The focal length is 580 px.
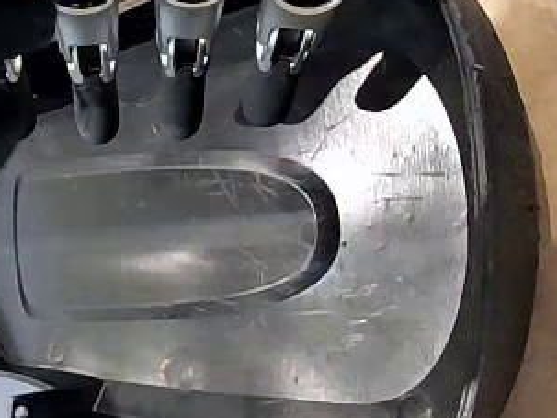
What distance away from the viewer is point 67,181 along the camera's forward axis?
0.271 meters

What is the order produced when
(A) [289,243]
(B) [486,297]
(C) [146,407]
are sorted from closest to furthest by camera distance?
(B) [486,297], (A) [289,243], (C) [146,407]

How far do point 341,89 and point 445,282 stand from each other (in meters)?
0.069

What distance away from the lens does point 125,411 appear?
25.2 centimetres

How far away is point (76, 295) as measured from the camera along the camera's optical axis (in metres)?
0.274

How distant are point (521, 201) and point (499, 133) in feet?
0.070

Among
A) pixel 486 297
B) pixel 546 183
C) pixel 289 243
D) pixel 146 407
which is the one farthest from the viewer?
pixel 146 407

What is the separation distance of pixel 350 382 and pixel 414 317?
0.105 ft

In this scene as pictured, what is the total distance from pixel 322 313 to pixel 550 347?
6.5 centimetres

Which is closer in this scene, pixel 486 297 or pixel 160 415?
pixel 486 297

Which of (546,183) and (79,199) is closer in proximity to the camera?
(546,183)

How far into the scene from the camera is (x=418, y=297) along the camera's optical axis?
192mm

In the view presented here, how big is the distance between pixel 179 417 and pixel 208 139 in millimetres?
115

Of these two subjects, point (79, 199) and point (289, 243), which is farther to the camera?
point (79, 199)

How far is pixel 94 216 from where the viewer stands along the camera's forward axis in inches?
10.39

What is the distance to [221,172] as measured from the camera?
227 millimetres

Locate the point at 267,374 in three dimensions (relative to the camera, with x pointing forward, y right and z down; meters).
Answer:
(0.219, -0.005, 0.062)

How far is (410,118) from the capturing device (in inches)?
7.48

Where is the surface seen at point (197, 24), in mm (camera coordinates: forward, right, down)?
(147, -21, -46)

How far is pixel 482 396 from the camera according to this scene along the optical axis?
0.516 feet

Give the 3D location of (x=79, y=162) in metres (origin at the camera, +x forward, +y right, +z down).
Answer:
(0.265, -0.094, -0.022)

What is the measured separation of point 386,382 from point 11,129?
0.530ft

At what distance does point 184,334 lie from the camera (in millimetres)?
239
